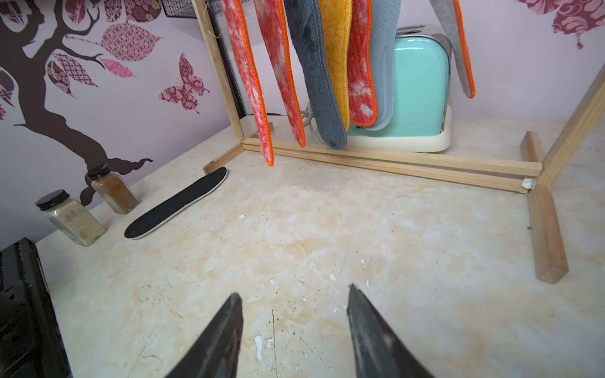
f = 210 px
In the wrist camera's image, what's the vertical gap between the pale blue-grey insole at pixel (385,65) and the gripper's pointing direction, in centimeters? Reply in plain English.

In the wrist camera image, the vertical offset of the pale blue-grey insole at pixel (385,65) from the gripper's pointing line is 9 centimeters up.

From fingertips to the dark grey insole at pixel (322,82), what's the distance, in centimeters? Reply in plain English.

From the end effector fingertips to the dark grey insole at pixel (322,82) it is 28 centimeters.

Teleop check: in the wrist view, should I jog up or down to line up with the mustard yellow insole at pixel (337,49), and how far, in centimeters? Reply in plain English.

The vertical component of the mustard yellow insole at pixel (337,49)'s offset from the gripper axis, in the wrist image, is 11 centimeters up.

Need the left-right offset of the mint green toaster at pixel (423,95) wrt the fingertips. Use centimeters. Reply in plain English.

In the left-right direction, the mint green toaster at pixel (423,95) is displaced from the claw by 21 centimeters right.

How far should the hand move laterally to line up with the mustard yellow insole at pixel (337,49), in centimeters? Reply in plain English.

With respect to the gripper tips, the lateral displacement of the mustard yellow insole at pixel (337,49) is 6 centimeters right.

What vertical jog, in the gripper frame, puts the fingertips in line with the mint green toaster at pixel (423,95), in centimeters? Reply in plain English.

Seen from the wrist camera, the mint green toaster at pixel (423,95) sits off the gripper axis vertically, at 5 centimeters up.

